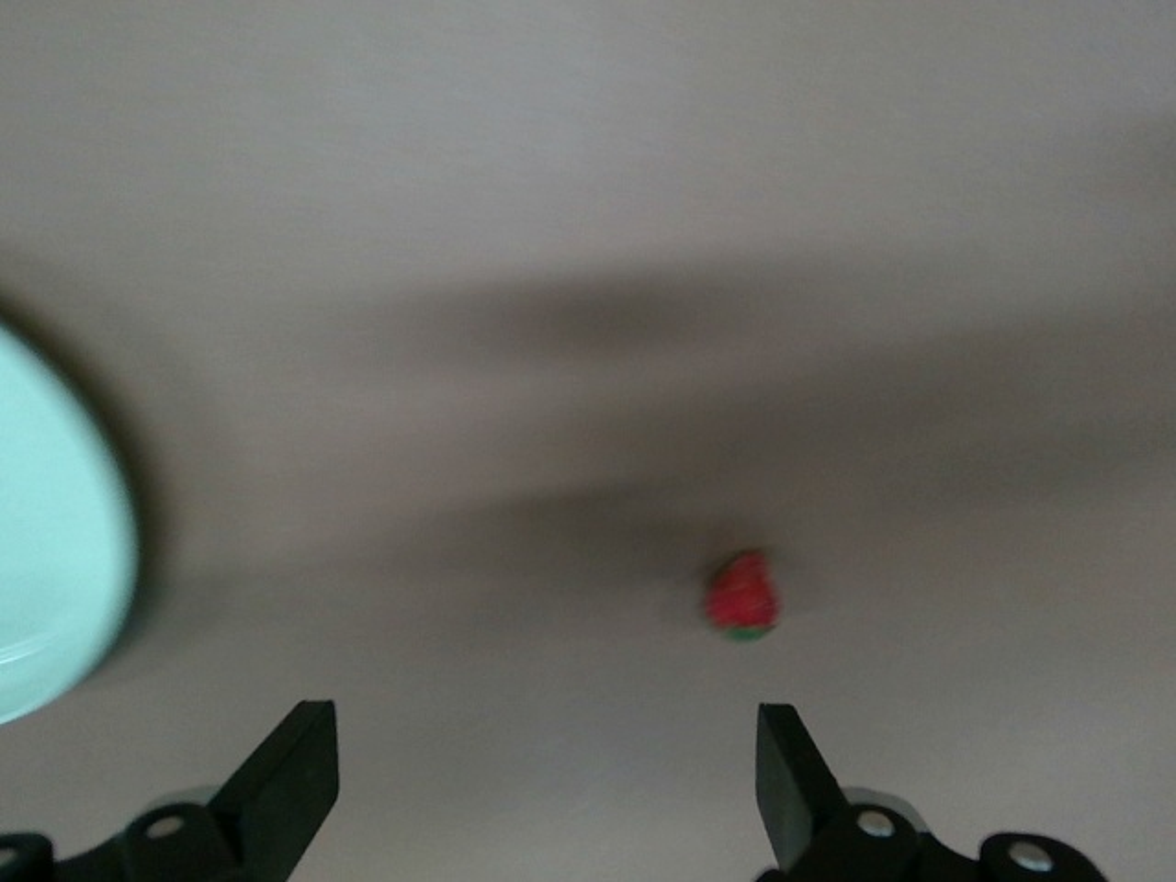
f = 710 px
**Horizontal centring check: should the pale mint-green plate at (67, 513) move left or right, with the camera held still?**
Right.

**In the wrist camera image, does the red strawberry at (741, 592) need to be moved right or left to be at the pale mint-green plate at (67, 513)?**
Left.

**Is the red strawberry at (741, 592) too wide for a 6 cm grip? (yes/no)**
No.

